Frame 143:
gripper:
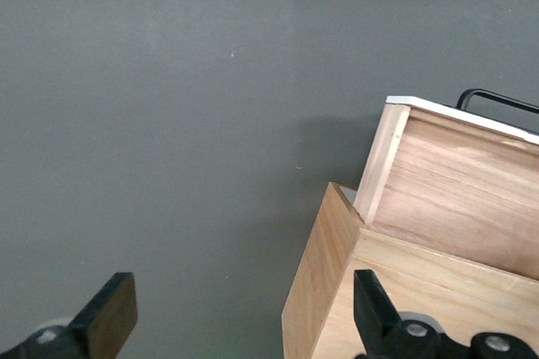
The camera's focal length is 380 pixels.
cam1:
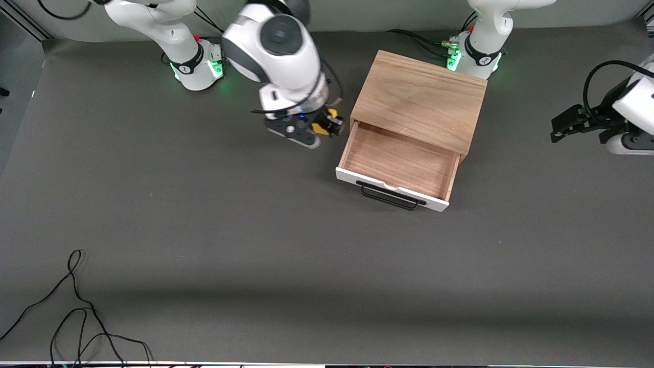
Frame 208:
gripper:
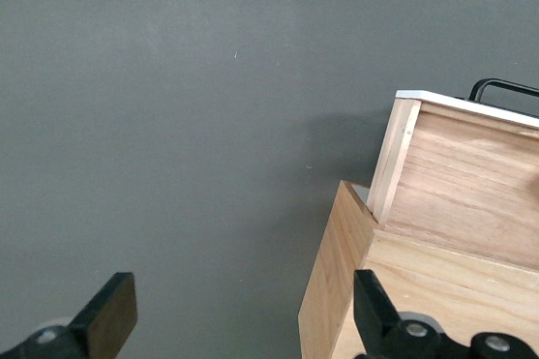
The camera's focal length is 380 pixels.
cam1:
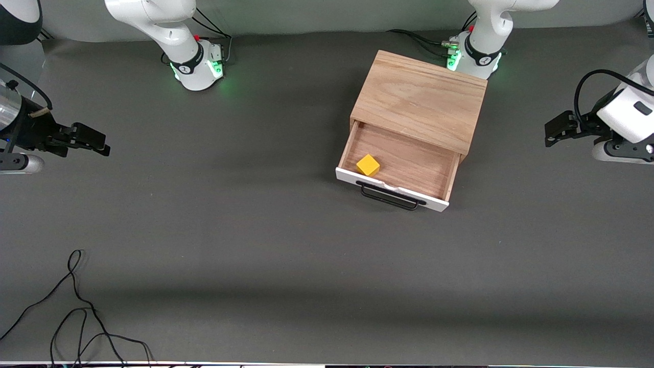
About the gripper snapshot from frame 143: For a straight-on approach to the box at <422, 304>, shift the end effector 18.3 cm to the right and 13.1 cm down.
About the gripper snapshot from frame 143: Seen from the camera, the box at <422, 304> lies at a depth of 42.3 cm.
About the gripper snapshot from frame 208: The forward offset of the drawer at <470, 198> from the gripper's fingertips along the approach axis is 29.6 cm.
